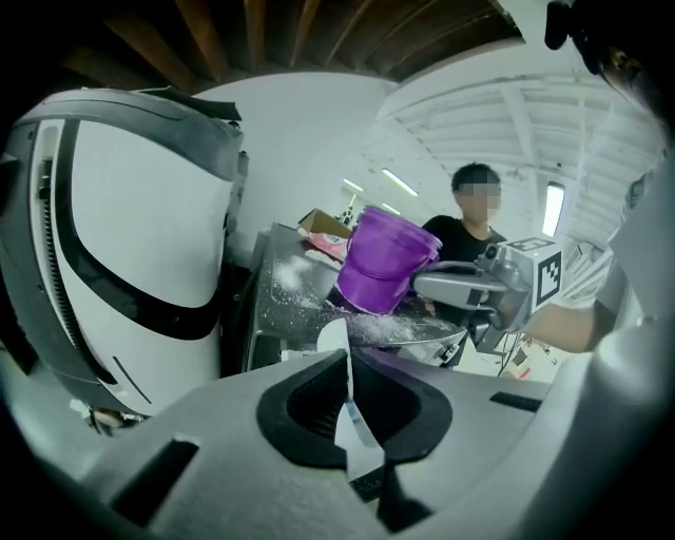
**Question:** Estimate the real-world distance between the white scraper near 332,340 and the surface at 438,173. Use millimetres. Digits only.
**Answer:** 3648

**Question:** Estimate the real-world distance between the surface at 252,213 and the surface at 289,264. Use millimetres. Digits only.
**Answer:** 1229

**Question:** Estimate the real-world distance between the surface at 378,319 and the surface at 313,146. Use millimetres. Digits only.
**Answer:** 1490

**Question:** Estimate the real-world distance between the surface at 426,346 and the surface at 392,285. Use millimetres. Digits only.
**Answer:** 144

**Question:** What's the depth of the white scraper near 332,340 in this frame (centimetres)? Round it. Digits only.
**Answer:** 13

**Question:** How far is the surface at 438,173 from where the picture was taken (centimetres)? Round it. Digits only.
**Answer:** 257

